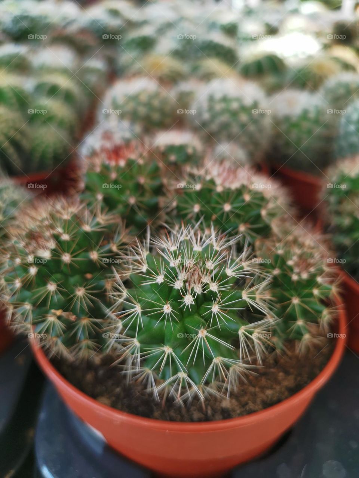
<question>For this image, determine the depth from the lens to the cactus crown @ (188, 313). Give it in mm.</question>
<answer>Estimated at 158 mm.</answer>
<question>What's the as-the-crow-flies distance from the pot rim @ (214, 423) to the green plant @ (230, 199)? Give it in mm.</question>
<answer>About 78 mm, straight-line.</answer>
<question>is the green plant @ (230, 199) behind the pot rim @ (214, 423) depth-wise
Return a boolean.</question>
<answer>true</answer>
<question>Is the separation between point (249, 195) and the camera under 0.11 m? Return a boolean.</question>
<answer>false</answer>
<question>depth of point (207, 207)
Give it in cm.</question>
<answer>It's roughly 19.9 cm from the lens.</answer>
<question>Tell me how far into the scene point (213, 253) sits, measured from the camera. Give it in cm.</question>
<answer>Depth: 16.6 cm.</answer>
